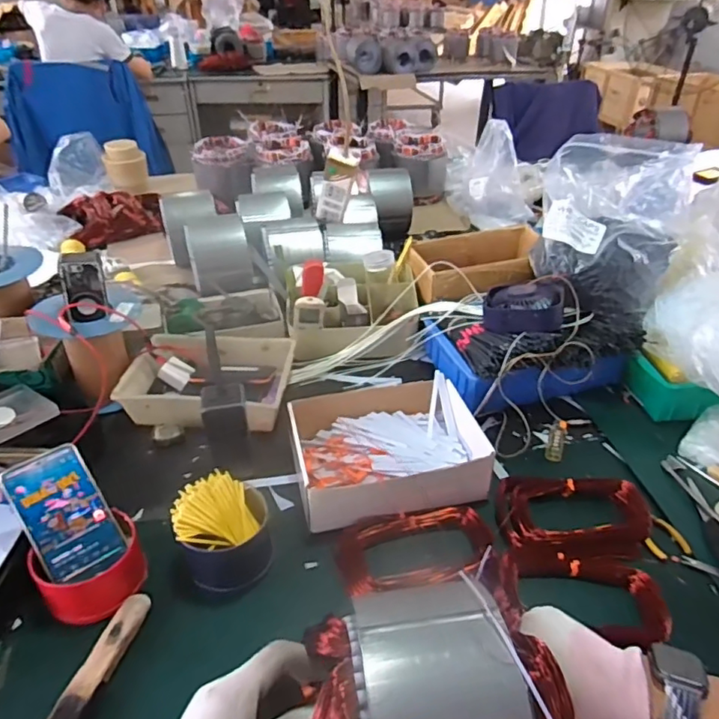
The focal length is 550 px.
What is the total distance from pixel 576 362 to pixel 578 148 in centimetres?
37.4

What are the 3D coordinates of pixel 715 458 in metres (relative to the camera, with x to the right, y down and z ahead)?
(0.507, 0.141, 0.760)

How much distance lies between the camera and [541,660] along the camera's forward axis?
36.0cm

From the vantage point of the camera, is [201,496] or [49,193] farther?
[49,193]

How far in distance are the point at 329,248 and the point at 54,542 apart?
0.682 m

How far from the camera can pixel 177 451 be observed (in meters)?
0.824

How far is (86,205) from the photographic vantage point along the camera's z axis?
1.419 metres

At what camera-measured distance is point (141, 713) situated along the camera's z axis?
0.519m

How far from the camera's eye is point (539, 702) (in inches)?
13.32

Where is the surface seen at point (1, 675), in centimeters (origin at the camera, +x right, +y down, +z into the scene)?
(-35.1, 31.0, 54.6)

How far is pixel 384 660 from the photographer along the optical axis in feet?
1.161

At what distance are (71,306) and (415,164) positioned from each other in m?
1.037

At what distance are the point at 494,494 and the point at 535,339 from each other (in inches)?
9.42

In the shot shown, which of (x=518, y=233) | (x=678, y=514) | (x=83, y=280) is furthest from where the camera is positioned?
(x=518, y=233)

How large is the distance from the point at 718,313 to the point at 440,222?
0.839m

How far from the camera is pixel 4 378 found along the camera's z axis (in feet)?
2.749

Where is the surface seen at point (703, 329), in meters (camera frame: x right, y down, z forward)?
(0.496, -0.043, 0.774)

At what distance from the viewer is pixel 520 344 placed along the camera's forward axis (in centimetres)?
81.2

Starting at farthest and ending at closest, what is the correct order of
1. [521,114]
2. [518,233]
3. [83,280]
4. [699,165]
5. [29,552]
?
[521,114], [699,165], [518,233], [83,280], [29,552]

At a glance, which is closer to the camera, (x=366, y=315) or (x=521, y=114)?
(x=366, y=315)

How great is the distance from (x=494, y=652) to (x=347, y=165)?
2.854 ft

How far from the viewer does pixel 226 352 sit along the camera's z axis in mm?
935

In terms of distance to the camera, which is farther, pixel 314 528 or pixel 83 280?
pixel 83 280
